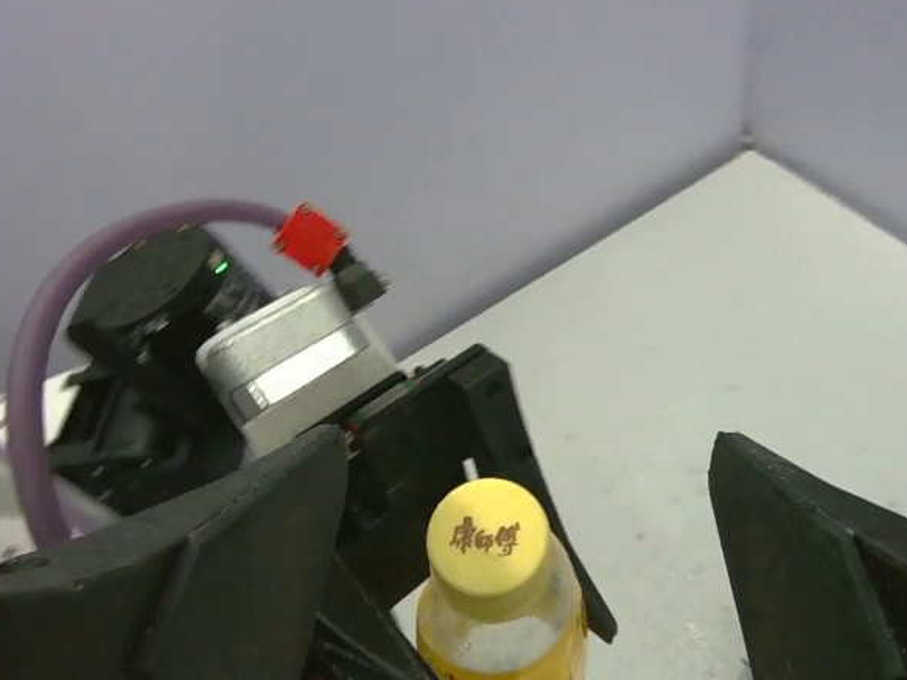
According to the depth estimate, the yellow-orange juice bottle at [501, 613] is 0.17 metres from the camera.
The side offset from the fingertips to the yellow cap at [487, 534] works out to 0.01 metres left.
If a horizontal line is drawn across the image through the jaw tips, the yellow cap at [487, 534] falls below it.
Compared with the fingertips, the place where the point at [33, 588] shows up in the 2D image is lower.
